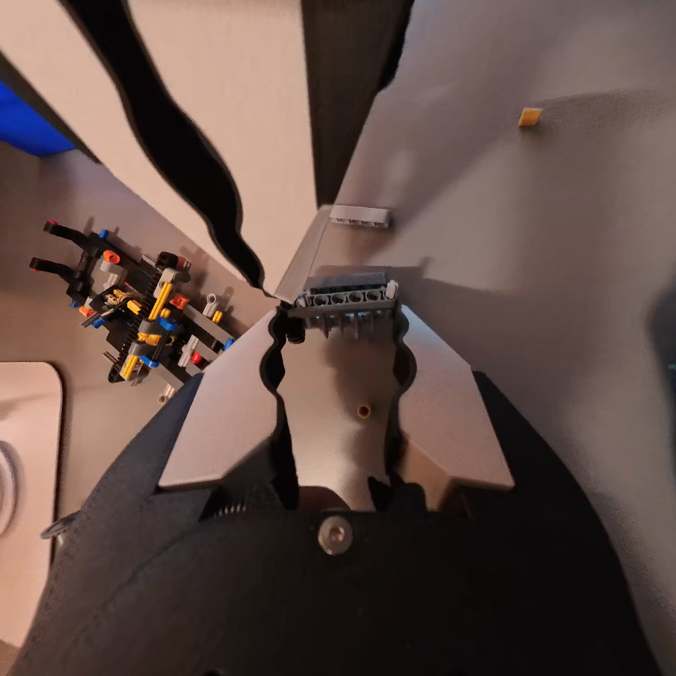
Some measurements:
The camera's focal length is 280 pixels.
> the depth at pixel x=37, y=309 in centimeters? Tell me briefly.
Estimated at 26.0 cm.
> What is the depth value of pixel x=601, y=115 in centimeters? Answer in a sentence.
The camera is 14.1 cm from pixel x=601, y=115.
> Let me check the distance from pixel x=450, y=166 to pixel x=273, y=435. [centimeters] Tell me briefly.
17.2 cm or so.
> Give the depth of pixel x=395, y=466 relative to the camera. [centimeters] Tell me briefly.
Looks like 7.4 cm.
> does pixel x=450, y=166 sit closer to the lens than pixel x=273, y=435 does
No
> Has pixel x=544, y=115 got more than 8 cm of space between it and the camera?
Yes
